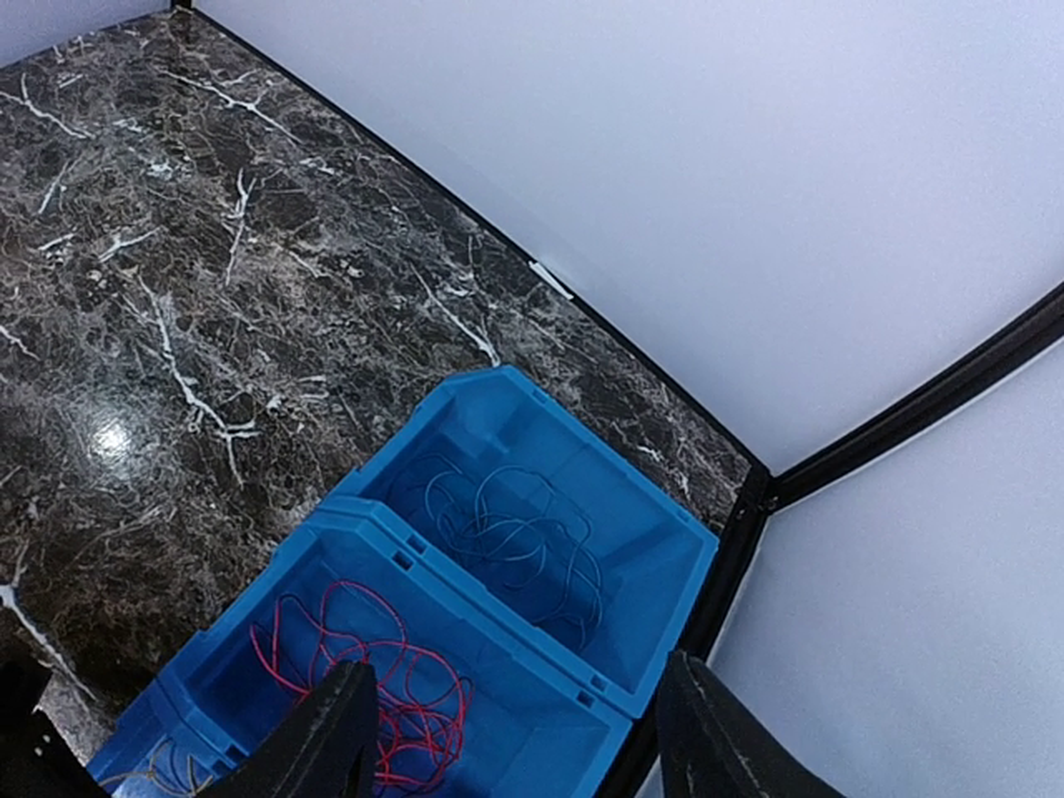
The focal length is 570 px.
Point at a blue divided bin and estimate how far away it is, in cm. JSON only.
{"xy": [489, 448], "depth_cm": 45.0}
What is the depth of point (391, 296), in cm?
53.5
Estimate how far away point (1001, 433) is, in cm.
35.6
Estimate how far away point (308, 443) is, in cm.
43.1
